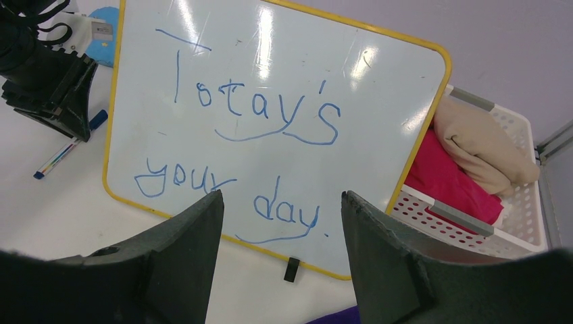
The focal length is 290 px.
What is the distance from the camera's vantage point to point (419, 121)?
291 mm

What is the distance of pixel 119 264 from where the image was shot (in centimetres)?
5.6

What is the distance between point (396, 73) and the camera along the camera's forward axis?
0.933 ft

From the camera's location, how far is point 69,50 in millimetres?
375

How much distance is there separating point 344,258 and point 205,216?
27.1 centimetres

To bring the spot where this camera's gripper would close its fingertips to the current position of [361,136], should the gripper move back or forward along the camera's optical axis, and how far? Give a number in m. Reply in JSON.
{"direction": "forward", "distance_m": 0.155}

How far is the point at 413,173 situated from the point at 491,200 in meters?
0.118

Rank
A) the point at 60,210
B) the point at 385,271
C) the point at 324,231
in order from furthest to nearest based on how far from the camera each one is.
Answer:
the point at 60,210 → the point at 324,231 → the point at 385,271

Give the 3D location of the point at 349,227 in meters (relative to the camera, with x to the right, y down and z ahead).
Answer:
(0.029, 0.029, 0.130)

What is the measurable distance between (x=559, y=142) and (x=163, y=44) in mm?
775

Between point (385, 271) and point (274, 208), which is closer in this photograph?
point (385, 271)

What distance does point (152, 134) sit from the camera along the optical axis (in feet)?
1.130

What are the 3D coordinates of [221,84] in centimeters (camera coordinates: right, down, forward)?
(-6.8, -8.5, 31.6)

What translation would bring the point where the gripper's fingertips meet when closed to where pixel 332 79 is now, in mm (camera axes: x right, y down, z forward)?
(50, -101, 146)

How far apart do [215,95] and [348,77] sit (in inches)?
5.63

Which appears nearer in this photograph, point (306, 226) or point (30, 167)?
point (306, 226)

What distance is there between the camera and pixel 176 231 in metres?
0.090

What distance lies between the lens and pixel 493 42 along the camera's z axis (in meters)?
0.547

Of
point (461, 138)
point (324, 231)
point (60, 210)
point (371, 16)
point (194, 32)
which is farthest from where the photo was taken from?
point (371, 16)

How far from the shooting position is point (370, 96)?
0.293 meters

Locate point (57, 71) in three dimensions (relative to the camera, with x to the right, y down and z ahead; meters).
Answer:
(-0.281, -0.114, 0.357)

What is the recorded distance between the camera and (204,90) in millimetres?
320

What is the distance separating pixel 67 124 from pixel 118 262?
16.50 inches

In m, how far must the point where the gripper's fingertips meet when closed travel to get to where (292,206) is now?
0.192

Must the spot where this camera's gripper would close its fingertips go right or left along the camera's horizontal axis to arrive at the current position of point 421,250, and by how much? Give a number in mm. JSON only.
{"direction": "right", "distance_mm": 37}

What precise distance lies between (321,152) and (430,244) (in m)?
0.237

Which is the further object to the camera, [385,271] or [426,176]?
[426,176]
